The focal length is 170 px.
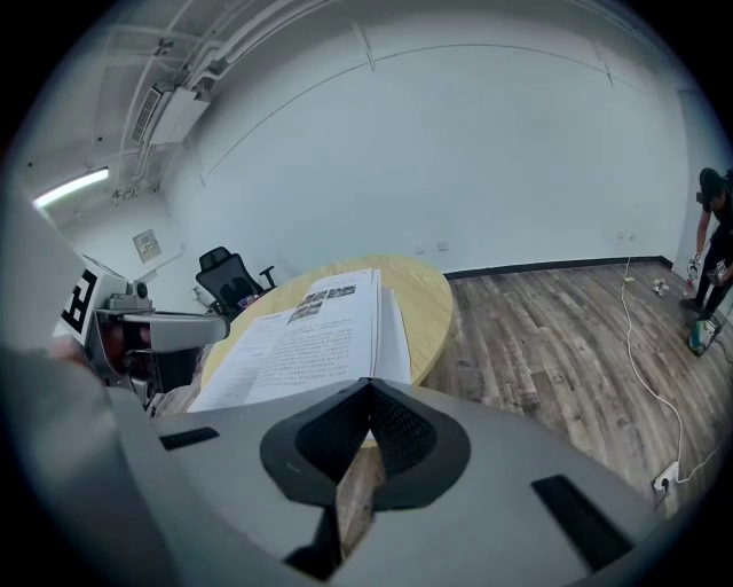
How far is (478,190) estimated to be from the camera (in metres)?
1.163

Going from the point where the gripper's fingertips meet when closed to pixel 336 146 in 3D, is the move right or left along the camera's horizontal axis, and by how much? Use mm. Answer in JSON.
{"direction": "left", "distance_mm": 287}

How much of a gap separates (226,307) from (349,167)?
1.749 metres

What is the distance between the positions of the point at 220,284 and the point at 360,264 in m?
1.712

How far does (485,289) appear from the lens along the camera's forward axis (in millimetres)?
1341

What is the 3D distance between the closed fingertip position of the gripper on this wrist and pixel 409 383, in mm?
87

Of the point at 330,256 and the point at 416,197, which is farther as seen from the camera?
the point at 330,256

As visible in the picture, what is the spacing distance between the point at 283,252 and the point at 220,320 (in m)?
2.145

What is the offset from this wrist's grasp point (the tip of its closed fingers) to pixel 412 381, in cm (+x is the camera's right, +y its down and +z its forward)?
(5.3, 3.5, 6.3)

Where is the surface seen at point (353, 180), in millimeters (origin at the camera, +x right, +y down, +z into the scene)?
(-144, -1051, 1376)

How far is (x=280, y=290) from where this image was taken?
559 millimetres

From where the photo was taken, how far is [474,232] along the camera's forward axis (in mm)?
1352

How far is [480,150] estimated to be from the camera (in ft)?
3.222

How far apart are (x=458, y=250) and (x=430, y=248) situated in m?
0.271

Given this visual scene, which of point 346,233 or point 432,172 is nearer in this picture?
point 432,172

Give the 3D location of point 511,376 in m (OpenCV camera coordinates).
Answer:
(0.733, 0.408, 0.700)

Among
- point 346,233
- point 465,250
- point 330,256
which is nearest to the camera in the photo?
point 465,250

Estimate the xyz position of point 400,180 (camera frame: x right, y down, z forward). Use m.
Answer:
(0.261, -0.991, 1.290)

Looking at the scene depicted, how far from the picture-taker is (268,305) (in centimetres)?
47.4

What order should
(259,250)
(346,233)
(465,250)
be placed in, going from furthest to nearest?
(259,250), (346,233), (465,250)

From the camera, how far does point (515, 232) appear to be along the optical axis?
123.2cm

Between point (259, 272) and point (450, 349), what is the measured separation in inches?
100.91

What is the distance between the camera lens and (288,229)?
5.914ft

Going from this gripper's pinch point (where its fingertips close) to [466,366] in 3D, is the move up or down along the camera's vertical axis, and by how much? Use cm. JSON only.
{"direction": "down", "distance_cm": 32.9}

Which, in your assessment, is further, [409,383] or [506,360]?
[506,360]

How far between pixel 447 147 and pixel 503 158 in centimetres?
47.4

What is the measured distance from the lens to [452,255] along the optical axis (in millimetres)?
1516
